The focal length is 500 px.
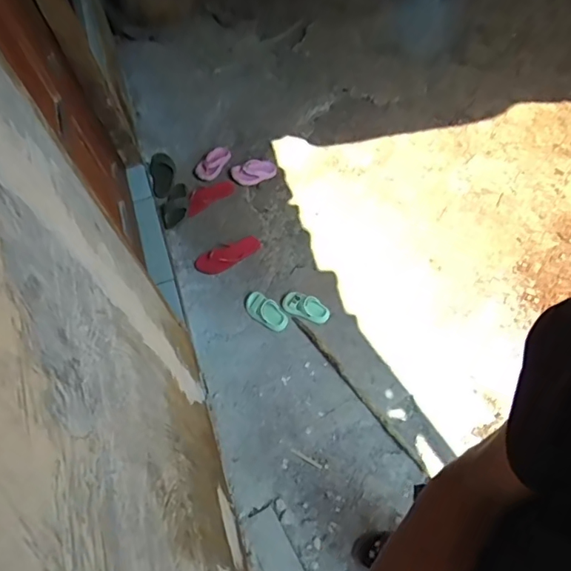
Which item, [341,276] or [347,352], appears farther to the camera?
[341,276]

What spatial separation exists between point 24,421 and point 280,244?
1488 millimetres

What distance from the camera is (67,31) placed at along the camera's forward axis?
1.606 m

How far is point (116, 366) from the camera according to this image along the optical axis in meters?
0.792

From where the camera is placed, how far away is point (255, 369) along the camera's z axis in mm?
1648

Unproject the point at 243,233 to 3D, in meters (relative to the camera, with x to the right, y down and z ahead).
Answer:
(-0.166, -0.197, 1.955)

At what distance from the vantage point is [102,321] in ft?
2.634

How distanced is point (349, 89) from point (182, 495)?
6.570 feet

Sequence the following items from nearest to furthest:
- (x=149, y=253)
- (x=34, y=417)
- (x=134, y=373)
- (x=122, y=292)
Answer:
1. (x=34, y=417)
2. (x=134, y=373)
3. (x=122, y=292)
4. (x=149, y=253)

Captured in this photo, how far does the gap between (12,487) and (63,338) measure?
0.239m

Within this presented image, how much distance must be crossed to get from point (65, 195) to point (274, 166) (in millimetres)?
1347

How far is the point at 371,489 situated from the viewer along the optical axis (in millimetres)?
1453

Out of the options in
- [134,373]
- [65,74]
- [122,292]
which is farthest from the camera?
[65,74]

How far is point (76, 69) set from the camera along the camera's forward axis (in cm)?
167.0

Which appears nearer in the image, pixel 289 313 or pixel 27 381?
pixel 27 381

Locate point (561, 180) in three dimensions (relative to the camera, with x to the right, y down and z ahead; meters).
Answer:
(1.094, -0.411, 2.053)

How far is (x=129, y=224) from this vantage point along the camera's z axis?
1.765 metres

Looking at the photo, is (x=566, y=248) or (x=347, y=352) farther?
(x=566, y=248)

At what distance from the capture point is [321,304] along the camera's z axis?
1736 mm

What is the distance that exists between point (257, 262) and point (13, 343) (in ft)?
4.407

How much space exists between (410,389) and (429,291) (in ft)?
1.201

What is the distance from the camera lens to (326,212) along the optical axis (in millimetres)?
1997

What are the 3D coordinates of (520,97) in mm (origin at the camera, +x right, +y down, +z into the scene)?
(1019, -812, 2267)
